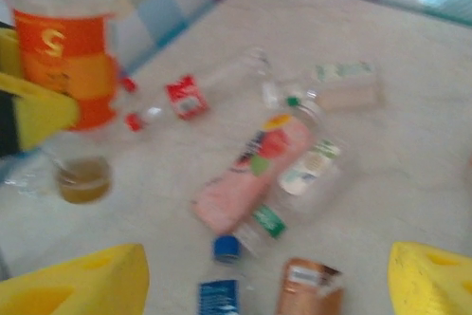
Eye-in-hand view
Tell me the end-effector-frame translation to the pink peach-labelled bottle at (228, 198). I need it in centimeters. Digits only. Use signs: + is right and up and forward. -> (-3.9, -19.3, 27.4)
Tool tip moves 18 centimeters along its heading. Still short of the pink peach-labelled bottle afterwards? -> yep
